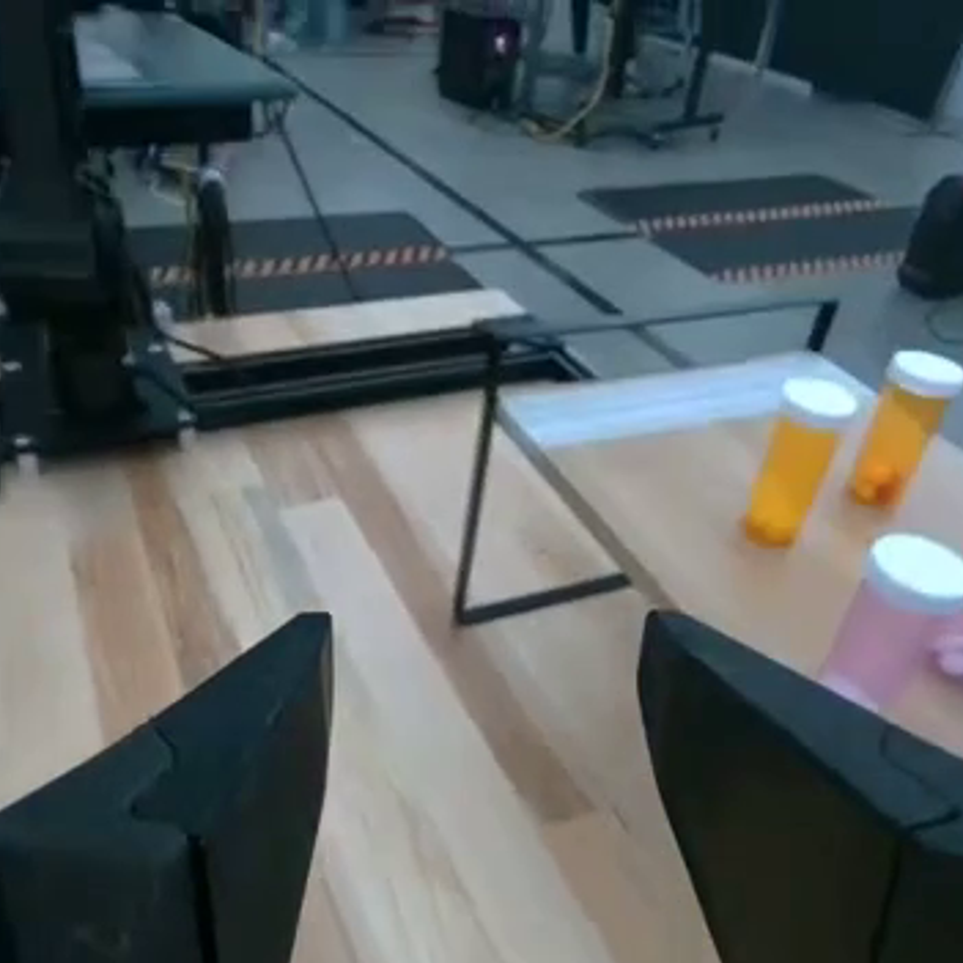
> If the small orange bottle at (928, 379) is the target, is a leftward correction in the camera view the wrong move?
Yes.
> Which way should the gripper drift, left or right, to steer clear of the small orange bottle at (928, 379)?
Left.
